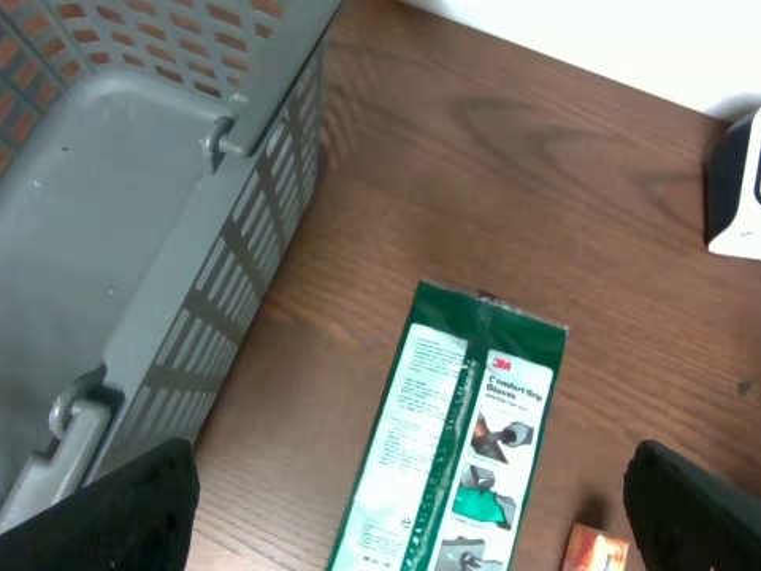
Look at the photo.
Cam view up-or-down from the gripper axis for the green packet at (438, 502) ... down
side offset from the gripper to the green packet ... right: 2.4 centimeters
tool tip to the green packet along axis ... 21.7 centimeters
